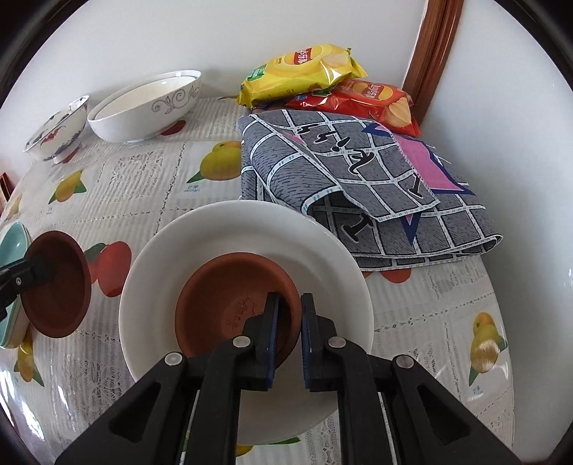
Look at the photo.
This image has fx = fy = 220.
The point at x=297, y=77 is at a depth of 23.6cm.
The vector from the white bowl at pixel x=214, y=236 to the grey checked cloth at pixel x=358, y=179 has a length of 13.2cm.
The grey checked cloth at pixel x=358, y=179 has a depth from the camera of 18.4cm.
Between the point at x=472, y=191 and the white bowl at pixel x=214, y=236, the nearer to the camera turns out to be the white bowl at pixel x=214, y=236.
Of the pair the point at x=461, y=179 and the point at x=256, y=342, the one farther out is the point at x=461, y=179.
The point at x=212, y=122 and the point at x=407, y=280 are 32.1cm apart.
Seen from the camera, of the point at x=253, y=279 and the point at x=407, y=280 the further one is the point at x=407, y=280.
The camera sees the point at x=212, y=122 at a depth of 27.7cm.
